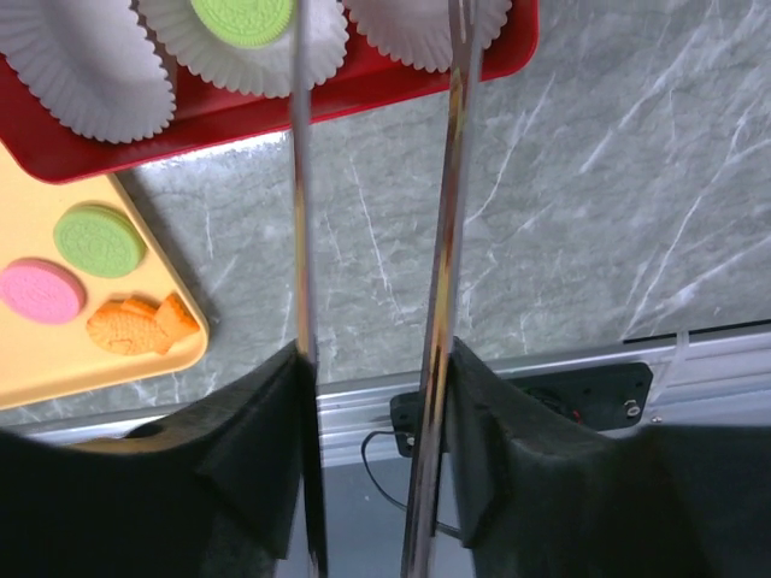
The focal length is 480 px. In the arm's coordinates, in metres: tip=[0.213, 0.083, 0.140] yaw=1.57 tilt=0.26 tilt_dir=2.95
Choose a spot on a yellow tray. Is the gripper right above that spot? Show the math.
Yellow tray: at (49, 361)
Spot straight below the gripper: (375, 177)
Error right in the picture ~ -0.223 m
Error up in the picture ~ -0.123 m
Picture right, in the arm's axes = (cos(yaw), sin(yaw)) = (cos(1.57), sin(1.57)) = (0.001, 1.000)
Picture up, in the arm's axes = (-sin(yaw), cos(yaw)) = (-1.000, 0.001)
Move = error right * picture right + error up * picture up = -0.223 * (0.001, 1.000) + (-0.123) * (-1.000, 0.001) = (0.123, -0.223) m
New position = tip + move = (0.213, 0.083) + (0.123, -0.223) = (0.336, -0.140) m
Length of the move = sqrt(0.123**2 + (-0.223)**2) = 0.255 m
Lined up (within 0.02 m)? 0.255 >= 0.02, so no
